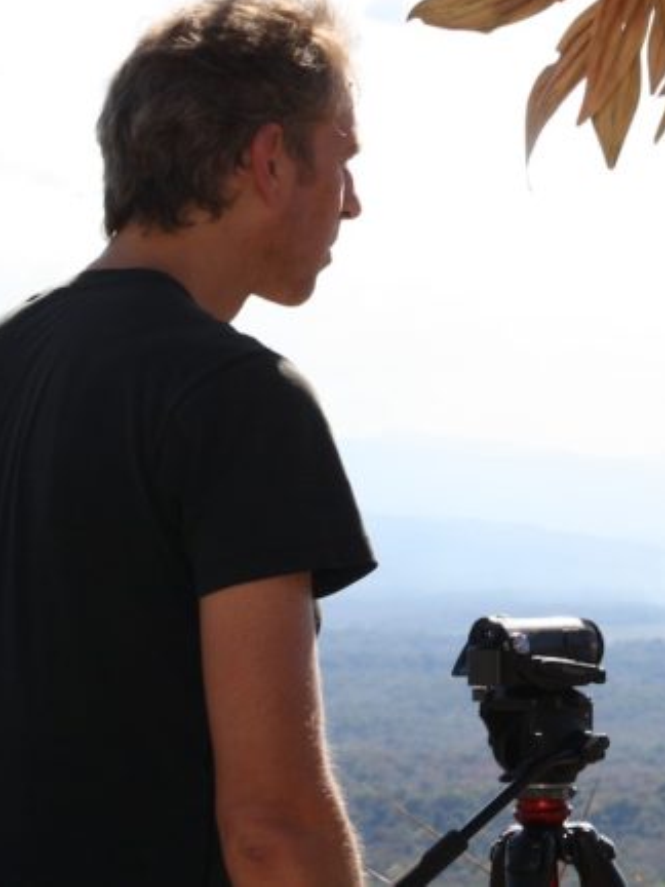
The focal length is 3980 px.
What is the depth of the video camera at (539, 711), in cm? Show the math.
Edges: (539, 618), (539, 784)
Physical size ~ 13.8 cm
Size in the image = 784 - 618 = 166 px
Distance = focal length * physical size / size in the image = 3980 * 13.8 / 166 = 330.9 cm
